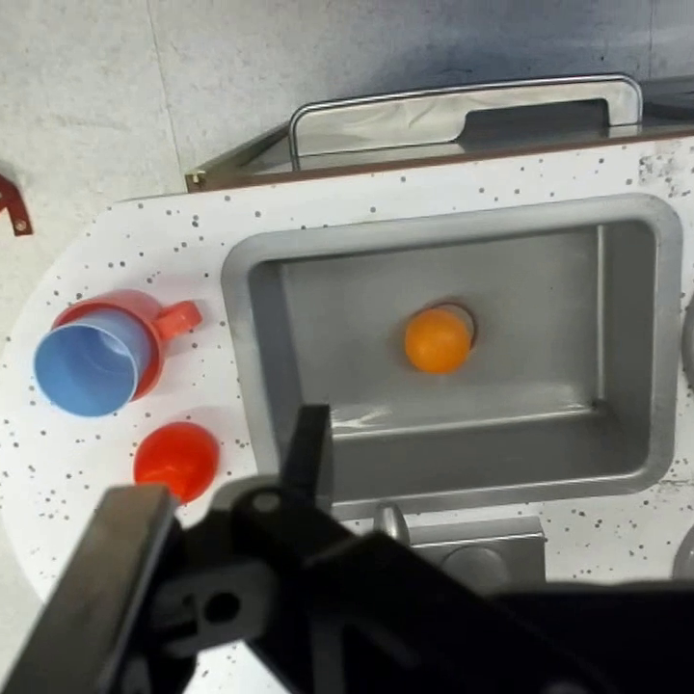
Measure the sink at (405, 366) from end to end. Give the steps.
Real size: about 25.3 cm
Opposite edges: (239, 384), (679, 338)
Size in the image = sqrt((679 - 239)^2 + (384 - 338)^2) = 442 px
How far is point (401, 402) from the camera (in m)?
0.495
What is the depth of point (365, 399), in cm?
49.5
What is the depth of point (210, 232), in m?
0.381
